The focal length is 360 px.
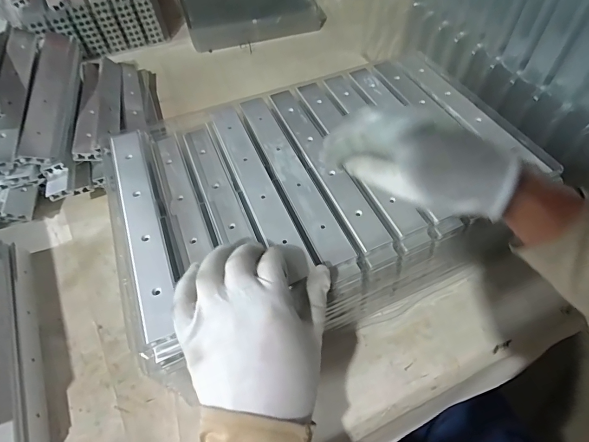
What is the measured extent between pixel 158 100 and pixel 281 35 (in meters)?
0.286

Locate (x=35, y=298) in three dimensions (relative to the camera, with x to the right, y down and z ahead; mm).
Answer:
(-299, 90, 447)

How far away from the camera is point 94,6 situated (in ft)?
2.242

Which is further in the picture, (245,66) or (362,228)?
(245,66)

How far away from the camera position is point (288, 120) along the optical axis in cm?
43.6

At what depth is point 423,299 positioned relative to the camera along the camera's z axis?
1.349 feet

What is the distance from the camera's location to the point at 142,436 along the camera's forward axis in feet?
1.171

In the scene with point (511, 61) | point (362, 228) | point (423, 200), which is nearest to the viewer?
point (423, 200)

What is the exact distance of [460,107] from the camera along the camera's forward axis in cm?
42.2

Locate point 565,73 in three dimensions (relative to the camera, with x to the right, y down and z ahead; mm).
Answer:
(303, -165, 374)

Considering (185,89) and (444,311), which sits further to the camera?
(185,89)

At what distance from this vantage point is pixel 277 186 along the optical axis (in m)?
0.377

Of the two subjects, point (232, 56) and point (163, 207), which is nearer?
point (163, 207)

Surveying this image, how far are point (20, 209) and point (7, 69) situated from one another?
18.7 centimetres

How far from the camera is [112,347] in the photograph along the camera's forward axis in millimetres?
408

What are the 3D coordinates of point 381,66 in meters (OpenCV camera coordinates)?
(0.122, -0.215, 0.490)

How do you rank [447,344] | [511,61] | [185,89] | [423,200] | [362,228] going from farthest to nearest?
[185,89], [511,61], [447,344], [362,228], [423,200]

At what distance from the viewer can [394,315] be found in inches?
15.93

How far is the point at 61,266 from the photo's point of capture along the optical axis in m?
0.475

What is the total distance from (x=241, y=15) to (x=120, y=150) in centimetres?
46.8

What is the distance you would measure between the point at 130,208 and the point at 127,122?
24.9cm

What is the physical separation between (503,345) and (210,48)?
71.9 centimetres

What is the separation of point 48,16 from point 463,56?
27.37 inches
